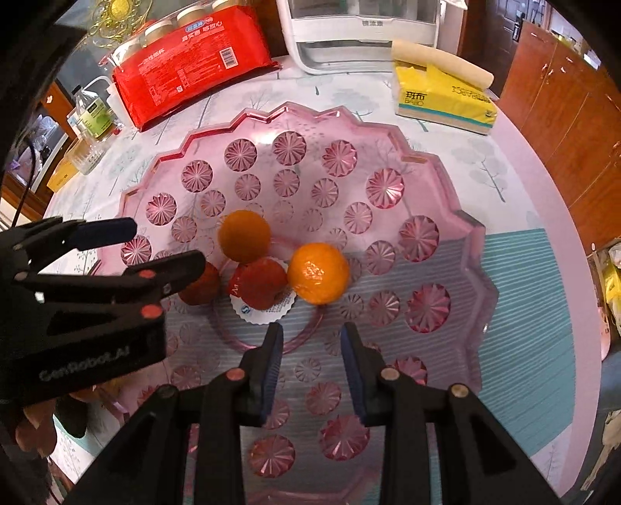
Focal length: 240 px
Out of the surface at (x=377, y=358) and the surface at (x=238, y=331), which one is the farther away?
The surface at (x=238, y=331)

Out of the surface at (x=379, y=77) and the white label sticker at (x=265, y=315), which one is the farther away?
The surface at (x=379, y=77)

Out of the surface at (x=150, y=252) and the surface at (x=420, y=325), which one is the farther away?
The surface at (x=150, y=252)

